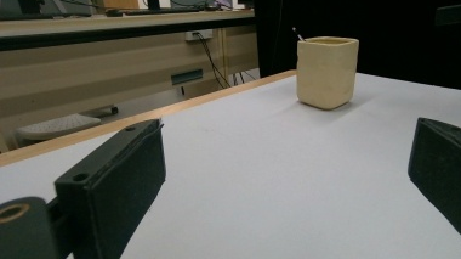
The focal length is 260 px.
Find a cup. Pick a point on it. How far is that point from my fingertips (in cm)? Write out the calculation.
Where the fingertips would meet: pixel (281, 128), depth ≈ 11.2 cm
Cup: pixel (328, 54), depth ≈ 40.1 cm
Forward = object depth − fingertip depth = 40.1 − 11.2 = 28.9 cm
Right of the fingertips ≈ 9.9 cm
Down from the fingertips ≈ -9.6 cm
Distance = √(forward² + right² + down²) = √(28.9² + 9.9² + (-9.6)²) = 32.0 cm
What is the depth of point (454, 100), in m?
0.470
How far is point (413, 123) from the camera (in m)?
0.390
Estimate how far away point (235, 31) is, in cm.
167.4
